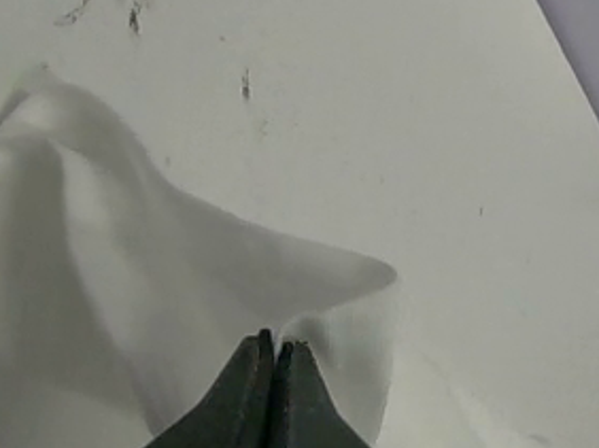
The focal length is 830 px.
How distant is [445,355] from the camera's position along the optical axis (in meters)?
0.375

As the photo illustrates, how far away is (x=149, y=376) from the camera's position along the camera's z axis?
0.668 feet

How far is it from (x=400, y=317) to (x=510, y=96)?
0.177m

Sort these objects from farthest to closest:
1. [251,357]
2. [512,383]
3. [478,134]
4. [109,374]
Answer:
[512,383] > [478,134] > [109,374] > [251,357]

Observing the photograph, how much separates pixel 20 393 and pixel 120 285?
1.37 inches

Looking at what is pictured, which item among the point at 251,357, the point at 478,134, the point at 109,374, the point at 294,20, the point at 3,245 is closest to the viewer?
the point at 251,357

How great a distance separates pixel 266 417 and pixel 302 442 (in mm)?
12

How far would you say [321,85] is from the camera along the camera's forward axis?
287mm

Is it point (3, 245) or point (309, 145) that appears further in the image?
point (309, 145)

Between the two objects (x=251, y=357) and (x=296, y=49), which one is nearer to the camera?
(x=251, y=357)

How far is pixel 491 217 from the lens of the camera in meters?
0.428

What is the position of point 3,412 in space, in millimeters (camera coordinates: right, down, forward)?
(-62, 40, 174)

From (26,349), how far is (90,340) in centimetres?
1.7

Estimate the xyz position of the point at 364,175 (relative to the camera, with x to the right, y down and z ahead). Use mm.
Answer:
(24, -18, 311)

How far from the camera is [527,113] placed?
479 millimetres

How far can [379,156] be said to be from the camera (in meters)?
0.322

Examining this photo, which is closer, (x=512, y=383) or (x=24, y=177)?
(x=24, y=177)

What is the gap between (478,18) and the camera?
41.3 cm

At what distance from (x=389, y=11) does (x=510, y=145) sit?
152 mm

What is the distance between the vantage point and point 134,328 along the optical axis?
202 millimetres

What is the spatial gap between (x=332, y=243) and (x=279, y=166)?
0.039 m

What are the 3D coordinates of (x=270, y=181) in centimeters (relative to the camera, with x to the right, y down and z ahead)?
(-0.9, -1.3, 26.0)

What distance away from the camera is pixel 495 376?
433 mm
